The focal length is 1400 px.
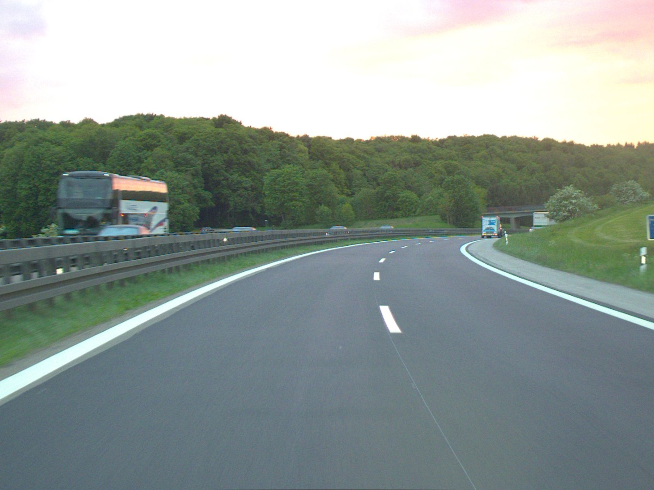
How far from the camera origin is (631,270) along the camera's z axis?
37.7 metres

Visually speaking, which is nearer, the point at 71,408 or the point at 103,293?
the point at 71,408

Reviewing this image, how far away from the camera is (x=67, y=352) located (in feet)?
52.2

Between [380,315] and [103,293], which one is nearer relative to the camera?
[380,315]

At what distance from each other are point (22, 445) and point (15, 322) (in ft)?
27.7

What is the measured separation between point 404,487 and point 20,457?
2550 millimetres

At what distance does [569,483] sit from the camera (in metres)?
8.21

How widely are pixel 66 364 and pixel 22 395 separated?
2.43 meters

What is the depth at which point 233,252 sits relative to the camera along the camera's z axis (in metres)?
42.7

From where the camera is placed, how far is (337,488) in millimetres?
7981

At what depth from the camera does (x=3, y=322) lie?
17.2 meters

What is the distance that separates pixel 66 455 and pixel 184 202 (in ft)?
225

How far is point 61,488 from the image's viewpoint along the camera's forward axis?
7895mm

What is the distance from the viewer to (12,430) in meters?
10.1

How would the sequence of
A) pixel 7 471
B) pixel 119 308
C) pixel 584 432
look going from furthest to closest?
pixel 119 308 > pixel 584 432 > pixel 7 471

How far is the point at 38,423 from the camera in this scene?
1046 cm

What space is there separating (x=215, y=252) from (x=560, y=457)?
98.2 ft

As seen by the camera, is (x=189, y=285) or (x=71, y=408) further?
(x=189, y=285)

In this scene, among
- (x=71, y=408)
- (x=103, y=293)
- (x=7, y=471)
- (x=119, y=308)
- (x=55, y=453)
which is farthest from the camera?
(x=103, y=293)

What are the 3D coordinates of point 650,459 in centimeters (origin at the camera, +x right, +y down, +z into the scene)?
(210, 139, 910)

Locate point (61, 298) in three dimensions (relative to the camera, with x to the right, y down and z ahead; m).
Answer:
(-4.10, 0.82, 21.59)

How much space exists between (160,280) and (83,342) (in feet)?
42.9

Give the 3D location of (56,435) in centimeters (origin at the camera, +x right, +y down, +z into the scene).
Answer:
(-193, 135, 999)
